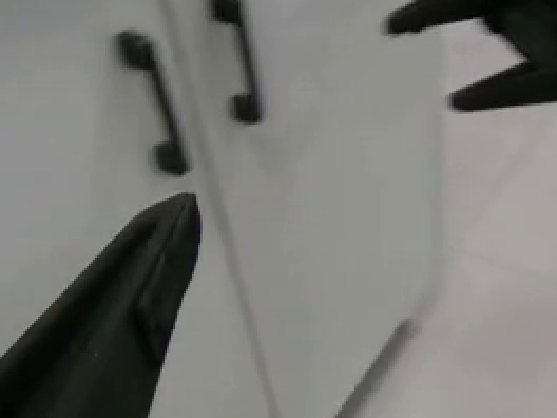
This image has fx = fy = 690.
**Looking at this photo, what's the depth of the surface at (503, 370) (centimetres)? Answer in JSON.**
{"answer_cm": 97.3}

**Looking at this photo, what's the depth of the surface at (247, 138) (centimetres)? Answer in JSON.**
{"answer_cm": 58.3}

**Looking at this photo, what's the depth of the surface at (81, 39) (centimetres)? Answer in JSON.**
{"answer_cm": 44.0}

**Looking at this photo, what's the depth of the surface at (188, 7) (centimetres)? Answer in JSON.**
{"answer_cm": 50.0}

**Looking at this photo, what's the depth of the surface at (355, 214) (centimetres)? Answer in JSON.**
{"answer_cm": 76.2}

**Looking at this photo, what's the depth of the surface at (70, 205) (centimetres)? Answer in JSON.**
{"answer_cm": 46.3}

